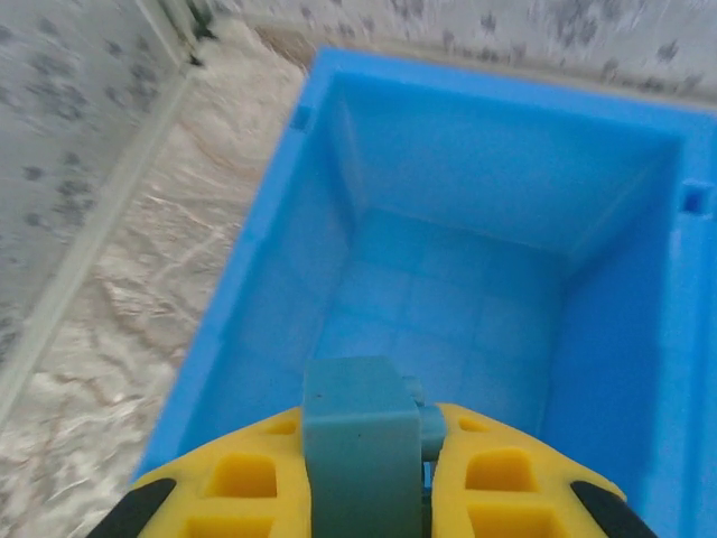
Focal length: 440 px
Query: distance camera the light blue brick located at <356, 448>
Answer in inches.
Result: Approximately 2.5 inches.
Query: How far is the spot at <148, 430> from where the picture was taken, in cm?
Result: Approximately 24.6 centimeters.
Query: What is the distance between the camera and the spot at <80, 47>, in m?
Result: It's 0.311 meters away.
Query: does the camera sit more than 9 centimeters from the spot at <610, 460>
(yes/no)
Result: Yes.
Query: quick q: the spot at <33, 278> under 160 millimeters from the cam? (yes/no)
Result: No.
